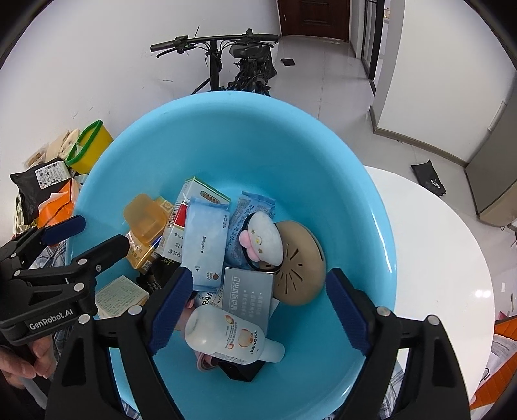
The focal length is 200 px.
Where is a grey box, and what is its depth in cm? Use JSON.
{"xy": [247, 290], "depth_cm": 17.2}
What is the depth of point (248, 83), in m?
1.034
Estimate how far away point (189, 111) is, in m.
0.152
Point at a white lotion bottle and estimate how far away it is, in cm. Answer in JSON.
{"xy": [226, 336], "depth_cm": 12.0}
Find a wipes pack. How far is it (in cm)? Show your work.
Location: (206, 239)
Edge pixels: (197, 290), (209, 202)
Span in the image = √((209 − 197)² + (290 − 202)²) = 89 px
Actual span ≈ 8.5 cm
Distance = focal length × actual span ÷ span in the image = 200 × 8.5 ÷ 89 = 19.1 cm
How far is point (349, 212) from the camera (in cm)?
10.8
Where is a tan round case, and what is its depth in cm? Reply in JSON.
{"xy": [300, 268], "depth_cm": 15.8}
